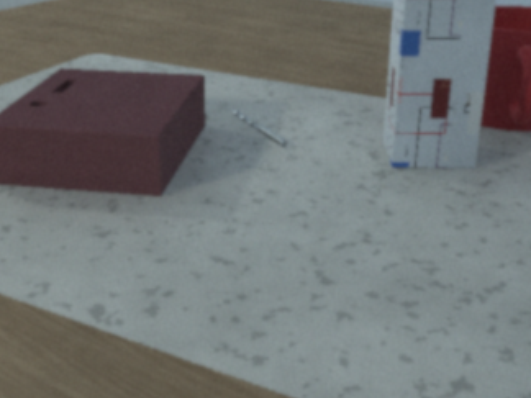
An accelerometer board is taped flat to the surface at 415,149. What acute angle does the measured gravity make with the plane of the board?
0 degrees.
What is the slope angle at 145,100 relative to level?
0 degrees.
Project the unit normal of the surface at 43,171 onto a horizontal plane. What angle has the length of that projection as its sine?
90 degrees.
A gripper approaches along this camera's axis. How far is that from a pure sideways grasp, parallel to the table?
25 degrees.
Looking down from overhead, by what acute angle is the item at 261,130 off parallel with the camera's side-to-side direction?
62 degrees.
